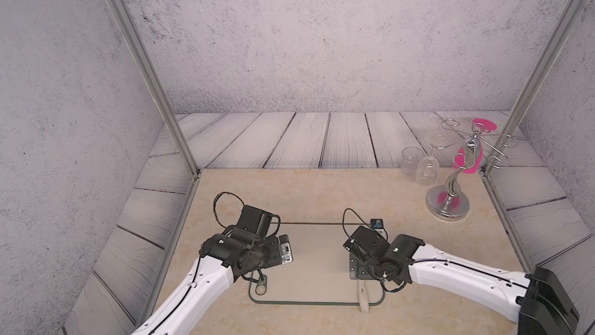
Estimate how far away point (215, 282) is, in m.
0.504
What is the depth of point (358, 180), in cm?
121.2
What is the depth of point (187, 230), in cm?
106.0
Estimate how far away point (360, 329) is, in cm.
84.3
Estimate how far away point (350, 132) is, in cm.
114.5
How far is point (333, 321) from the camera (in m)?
0.859
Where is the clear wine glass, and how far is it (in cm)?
(427, 168), 103.7 cm
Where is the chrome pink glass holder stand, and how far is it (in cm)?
(443, 203), 111.8 cm
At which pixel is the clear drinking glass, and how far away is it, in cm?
(409, 155), 121.9 cm
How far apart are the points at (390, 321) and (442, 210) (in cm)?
47.2
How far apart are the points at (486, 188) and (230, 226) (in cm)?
99.6
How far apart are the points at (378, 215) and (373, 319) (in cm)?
36.3
